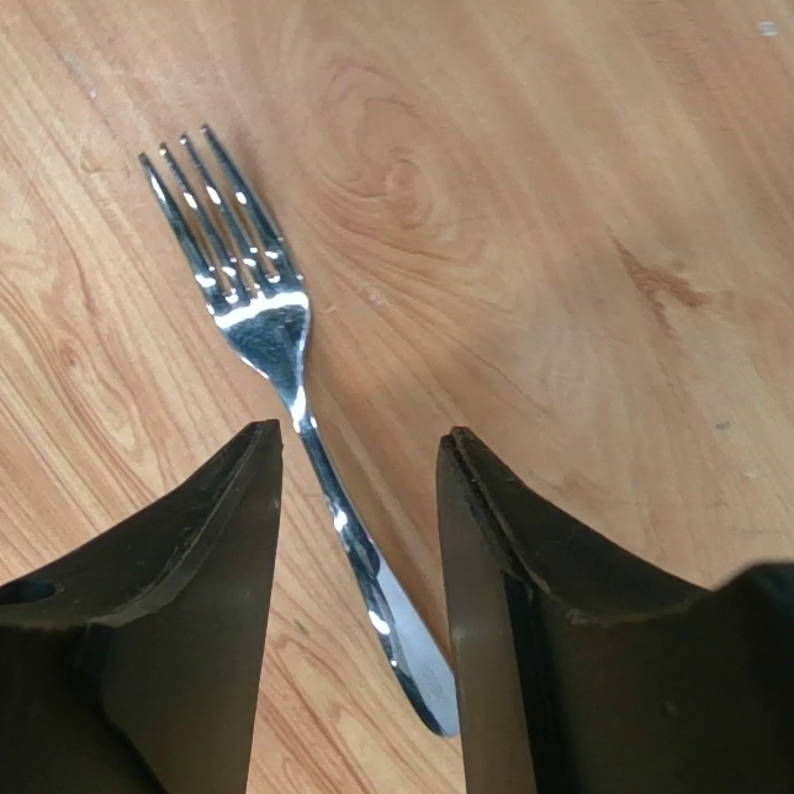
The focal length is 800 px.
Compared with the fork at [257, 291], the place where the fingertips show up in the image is lower.
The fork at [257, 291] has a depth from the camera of 19.0 cm.
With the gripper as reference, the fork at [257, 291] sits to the left.
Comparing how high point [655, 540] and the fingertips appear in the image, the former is lower.
